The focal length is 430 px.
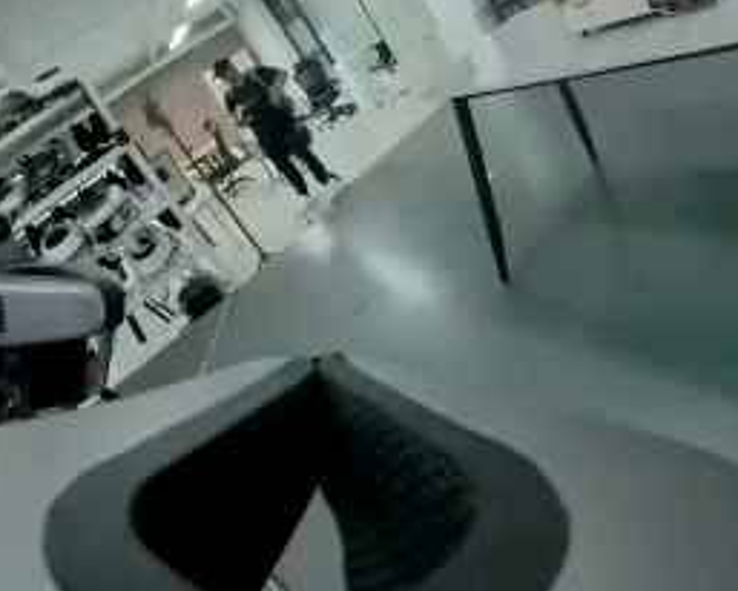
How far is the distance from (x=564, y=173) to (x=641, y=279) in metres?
0.701

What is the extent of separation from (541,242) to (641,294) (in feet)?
1.473

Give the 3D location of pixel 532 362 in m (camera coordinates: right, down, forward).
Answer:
(0.429, 0.189, 1.176)

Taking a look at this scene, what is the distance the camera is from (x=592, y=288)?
1.216 meters

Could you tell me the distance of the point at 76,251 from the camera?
1.979 meters

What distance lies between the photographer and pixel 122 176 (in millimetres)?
2154

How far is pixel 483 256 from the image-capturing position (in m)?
1.624

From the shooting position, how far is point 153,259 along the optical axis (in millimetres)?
2249

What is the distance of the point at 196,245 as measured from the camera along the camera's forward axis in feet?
8.060

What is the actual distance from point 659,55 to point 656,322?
0.681 meters

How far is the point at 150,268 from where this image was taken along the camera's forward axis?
2.255 meters

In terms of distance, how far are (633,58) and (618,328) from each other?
69.7 cm

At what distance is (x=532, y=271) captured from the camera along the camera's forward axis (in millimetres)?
1413

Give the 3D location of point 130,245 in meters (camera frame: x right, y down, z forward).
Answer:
(-1.268, -0.213, 2.128)

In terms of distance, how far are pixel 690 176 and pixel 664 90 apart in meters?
0.683

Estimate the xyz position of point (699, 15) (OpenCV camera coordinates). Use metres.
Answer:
(0.581, -0.416, 0.546)

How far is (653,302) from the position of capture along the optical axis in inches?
41.50
